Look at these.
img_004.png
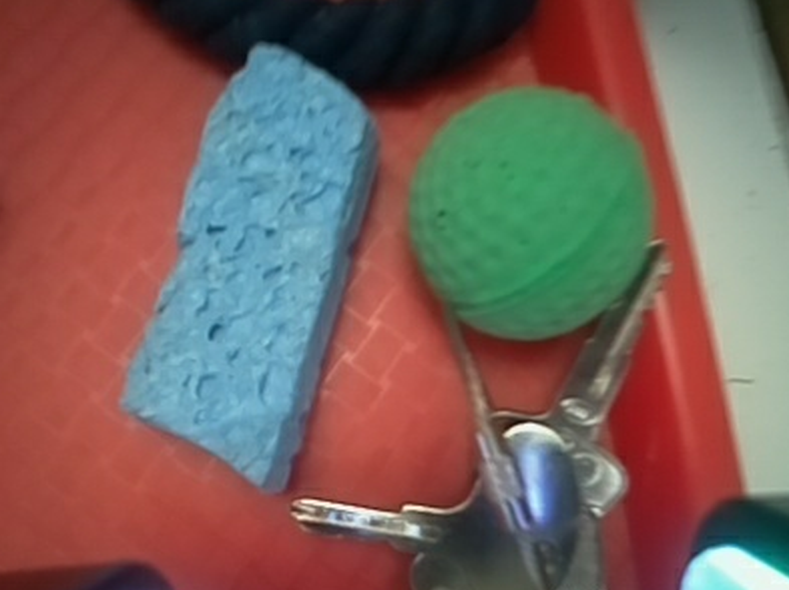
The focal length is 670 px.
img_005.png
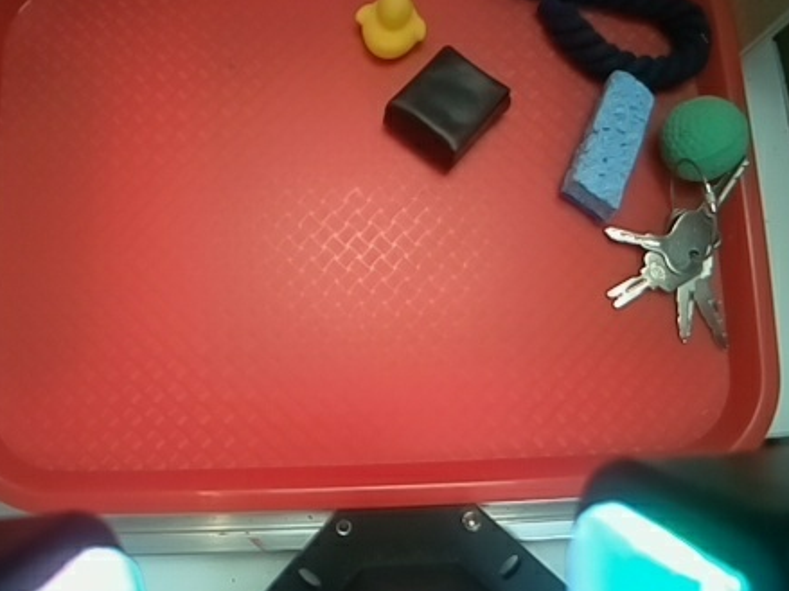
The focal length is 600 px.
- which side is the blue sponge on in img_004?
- left
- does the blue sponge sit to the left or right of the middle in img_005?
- right
